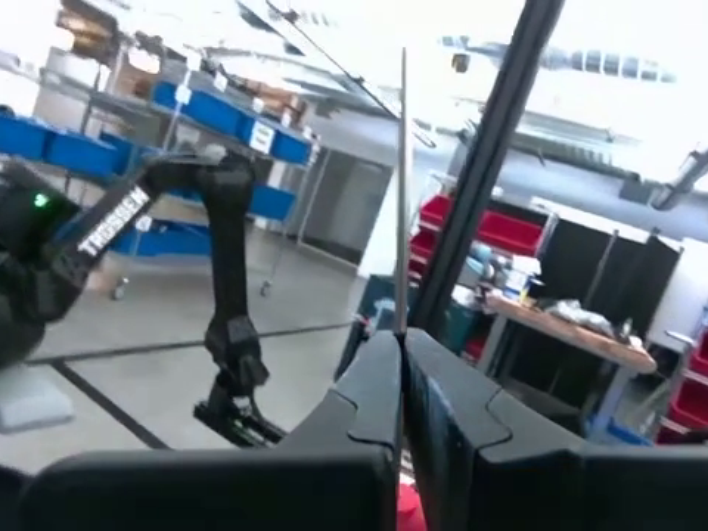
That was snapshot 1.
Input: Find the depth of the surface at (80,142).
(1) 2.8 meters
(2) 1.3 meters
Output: (1) 2.8 meters
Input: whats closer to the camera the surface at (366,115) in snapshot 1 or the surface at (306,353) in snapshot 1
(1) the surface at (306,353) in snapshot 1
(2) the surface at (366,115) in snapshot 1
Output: (1) the surface at (306,353) in snapshot 1
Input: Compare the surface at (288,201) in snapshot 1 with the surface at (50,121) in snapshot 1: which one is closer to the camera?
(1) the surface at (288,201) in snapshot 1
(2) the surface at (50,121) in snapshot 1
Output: (2) the surface at (50,121) in snapshot 1
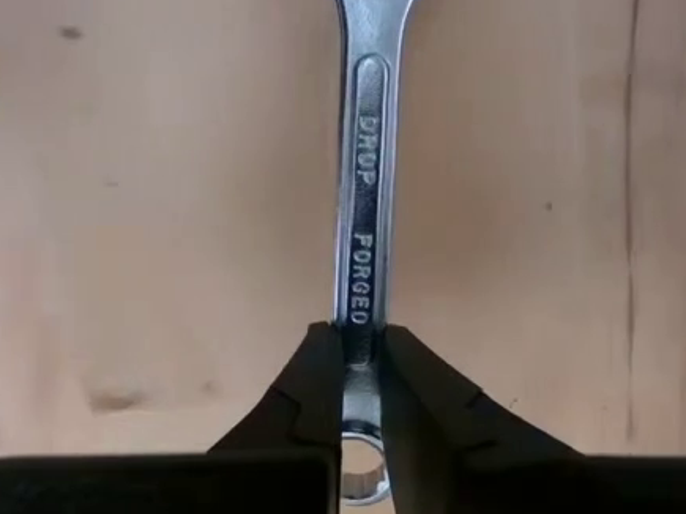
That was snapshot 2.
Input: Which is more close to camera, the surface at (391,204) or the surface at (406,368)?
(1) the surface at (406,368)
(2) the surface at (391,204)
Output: (1) the surface at (406,368)
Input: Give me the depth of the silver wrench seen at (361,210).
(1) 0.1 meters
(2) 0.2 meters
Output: (1) 0.1 meters
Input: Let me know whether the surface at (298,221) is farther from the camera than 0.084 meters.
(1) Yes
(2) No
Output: (1) Yes
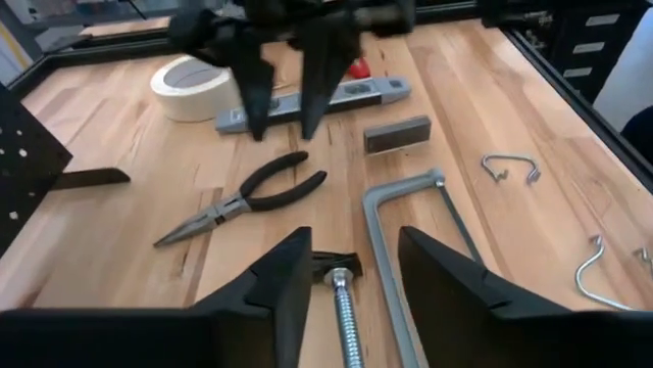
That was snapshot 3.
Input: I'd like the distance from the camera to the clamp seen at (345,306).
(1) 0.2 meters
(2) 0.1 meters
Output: (1) 0.2 meters
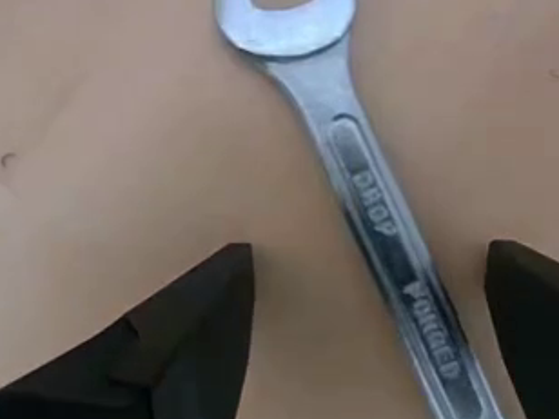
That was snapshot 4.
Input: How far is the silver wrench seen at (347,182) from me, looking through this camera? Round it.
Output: 0.1 meters
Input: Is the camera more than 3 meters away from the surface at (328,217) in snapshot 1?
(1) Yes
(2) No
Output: (1) Yes
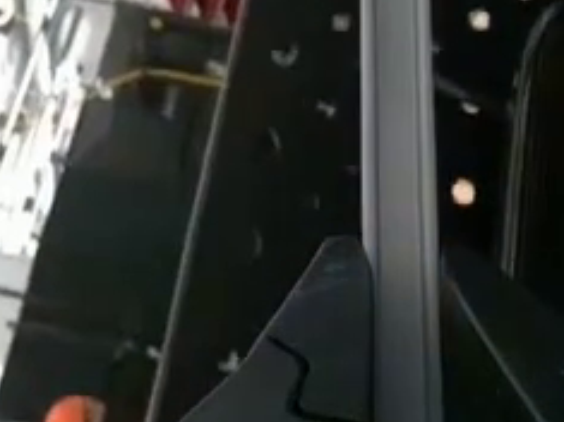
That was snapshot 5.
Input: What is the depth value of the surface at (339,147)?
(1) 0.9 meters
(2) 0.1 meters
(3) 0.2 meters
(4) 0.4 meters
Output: (3) 0.2 meters
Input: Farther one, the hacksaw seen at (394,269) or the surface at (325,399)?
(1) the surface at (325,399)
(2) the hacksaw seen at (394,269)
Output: (2) the hacksaw seen at (394,269)
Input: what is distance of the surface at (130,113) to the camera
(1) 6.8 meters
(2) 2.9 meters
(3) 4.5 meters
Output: (2) 2.9 meters
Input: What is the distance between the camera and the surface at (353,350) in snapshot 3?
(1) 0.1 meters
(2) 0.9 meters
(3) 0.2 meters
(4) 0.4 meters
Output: (3) 0.2 meters
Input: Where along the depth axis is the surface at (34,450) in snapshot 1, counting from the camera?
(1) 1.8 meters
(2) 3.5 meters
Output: (1) 1.8 meters
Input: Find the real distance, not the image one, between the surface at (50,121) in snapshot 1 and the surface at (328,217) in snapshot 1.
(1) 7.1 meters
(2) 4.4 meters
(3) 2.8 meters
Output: (3) 2.8 meters
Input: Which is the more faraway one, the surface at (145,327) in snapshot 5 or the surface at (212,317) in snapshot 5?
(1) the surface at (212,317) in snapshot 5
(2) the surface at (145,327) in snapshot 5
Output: (2) the surface at (145,327) in snapshot 5
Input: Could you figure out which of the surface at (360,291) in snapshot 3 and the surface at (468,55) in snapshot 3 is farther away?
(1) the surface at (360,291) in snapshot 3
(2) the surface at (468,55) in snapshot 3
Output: (2) the surface at (468,55) in snapshot 3
